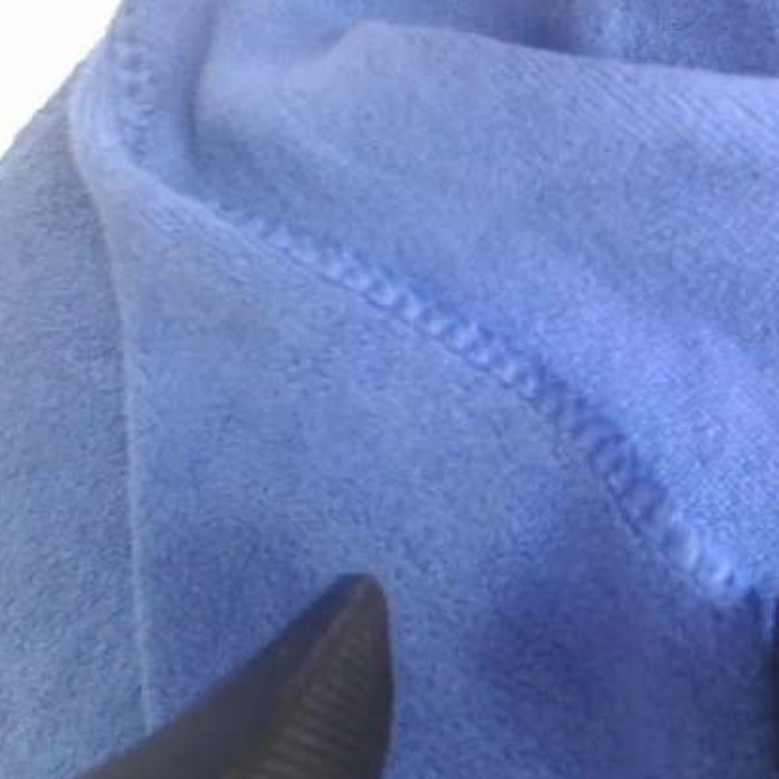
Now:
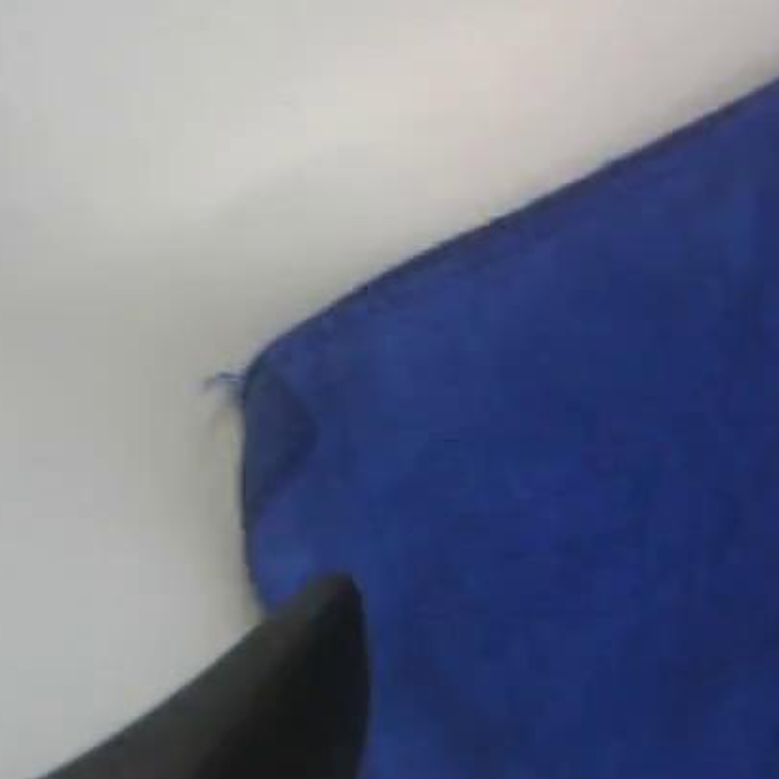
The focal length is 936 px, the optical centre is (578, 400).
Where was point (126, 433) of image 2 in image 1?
out of view
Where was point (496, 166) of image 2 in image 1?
out of view
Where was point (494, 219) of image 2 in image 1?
out of view
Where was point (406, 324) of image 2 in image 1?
out of view
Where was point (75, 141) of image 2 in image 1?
out of view
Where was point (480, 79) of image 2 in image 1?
out of view
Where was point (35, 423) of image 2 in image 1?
out of view
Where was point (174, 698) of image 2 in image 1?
on the gripper
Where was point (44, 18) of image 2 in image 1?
out of view
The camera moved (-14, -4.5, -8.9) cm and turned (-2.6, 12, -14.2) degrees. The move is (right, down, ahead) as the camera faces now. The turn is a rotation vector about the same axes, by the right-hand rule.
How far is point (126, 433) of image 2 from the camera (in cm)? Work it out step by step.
Same point in image 1: out of view, so can't triangulate
Depth by eye ≈ 24.8 cm
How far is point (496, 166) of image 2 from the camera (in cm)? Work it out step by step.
Same point in image 1: out of view, so can't triangulate
Depth by eye ≈ 24.5 cm
